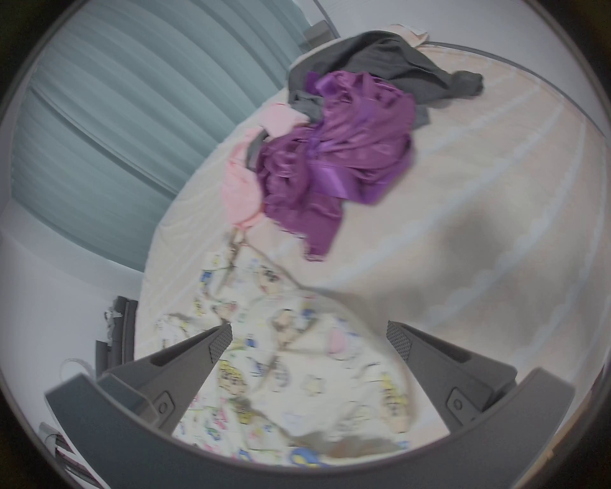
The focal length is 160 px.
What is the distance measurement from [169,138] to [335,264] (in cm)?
156.7

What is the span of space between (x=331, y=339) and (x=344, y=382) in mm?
41

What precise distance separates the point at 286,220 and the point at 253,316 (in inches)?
4.92

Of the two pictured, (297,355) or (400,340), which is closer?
(400,340)

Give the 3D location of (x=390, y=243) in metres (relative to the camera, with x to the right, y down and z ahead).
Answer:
(0.088, -0.001, 0.155)

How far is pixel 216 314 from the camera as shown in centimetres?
23.1

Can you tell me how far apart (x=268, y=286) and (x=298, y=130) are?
0.204 m

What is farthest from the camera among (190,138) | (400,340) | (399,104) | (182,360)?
(190,138)

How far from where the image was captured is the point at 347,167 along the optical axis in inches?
6.70

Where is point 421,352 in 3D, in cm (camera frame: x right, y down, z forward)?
(5.1, 4.7, 5.4)

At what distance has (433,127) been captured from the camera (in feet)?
0.547

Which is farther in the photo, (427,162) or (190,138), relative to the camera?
(190,138)

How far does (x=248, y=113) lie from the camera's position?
1.009 metres

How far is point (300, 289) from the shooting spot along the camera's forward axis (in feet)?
0.614

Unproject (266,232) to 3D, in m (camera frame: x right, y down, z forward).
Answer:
(-0.061, -0.019, 0.259)

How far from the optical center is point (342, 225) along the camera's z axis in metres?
0.193

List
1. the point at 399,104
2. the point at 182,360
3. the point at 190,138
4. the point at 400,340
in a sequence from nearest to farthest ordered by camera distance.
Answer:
the point at 182,360 → the point at 400,340 → the point at 399,104 → the point at 190,138

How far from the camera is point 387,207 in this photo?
0.170 metres

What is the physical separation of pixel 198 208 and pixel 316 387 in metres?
0.640

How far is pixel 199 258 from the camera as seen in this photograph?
14.46 inches

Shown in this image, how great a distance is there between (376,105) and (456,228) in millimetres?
170

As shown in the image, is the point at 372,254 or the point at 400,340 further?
the point at 372,254

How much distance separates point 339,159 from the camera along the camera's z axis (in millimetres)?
172
